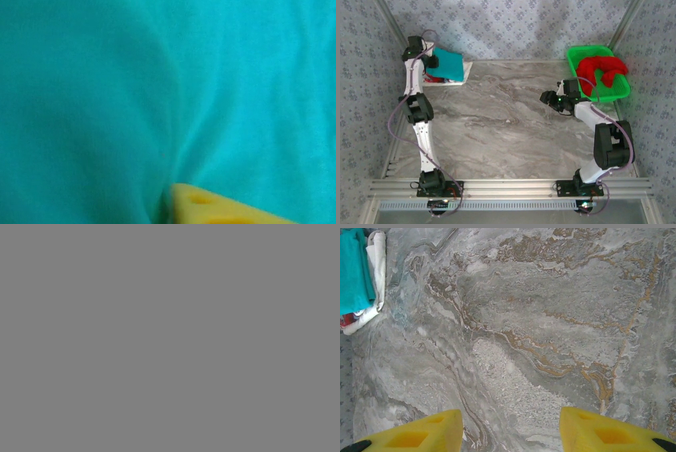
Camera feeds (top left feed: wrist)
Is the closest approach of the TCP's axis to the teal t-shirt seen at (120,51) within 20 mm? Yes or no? no
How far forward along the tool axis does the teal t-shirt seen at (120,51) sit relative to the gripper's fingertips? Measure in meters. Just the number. 0.02
